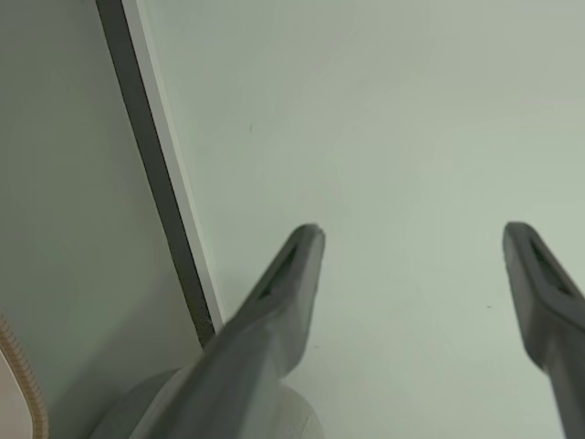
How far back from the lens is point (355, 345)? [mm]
Estimated at 896 mm.

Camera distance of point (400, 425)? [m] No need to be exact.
The camera is 0.99 m from point (400, 425).

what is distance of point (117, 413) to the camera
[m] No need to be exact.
The depth is 0.77 m.

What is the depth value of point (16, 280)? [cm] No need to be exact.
Maybe 62 cm.

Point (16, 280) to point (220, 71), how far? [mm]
It's about 373 mm.

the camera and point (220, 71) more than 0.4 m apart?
Yes.

